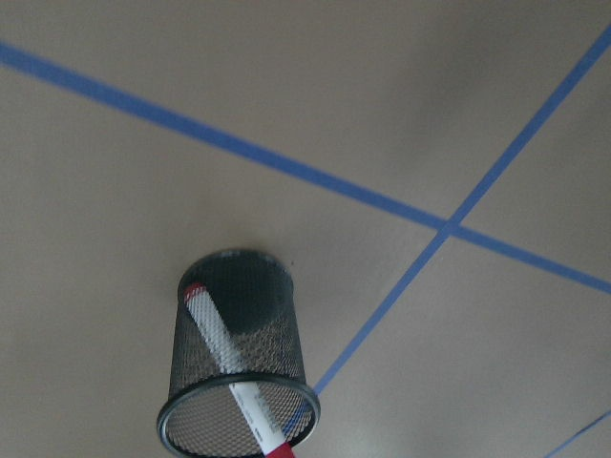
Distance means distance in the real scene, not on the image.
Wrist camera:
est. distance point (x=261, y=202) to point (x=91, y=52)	12.5 cm
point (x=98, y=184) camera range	26.3 cm
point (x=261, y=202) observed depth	28.7 cm
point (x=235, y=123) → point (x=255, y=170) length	3.3 cm
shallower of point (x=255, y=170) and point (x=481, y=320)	point (x=255, y=170)
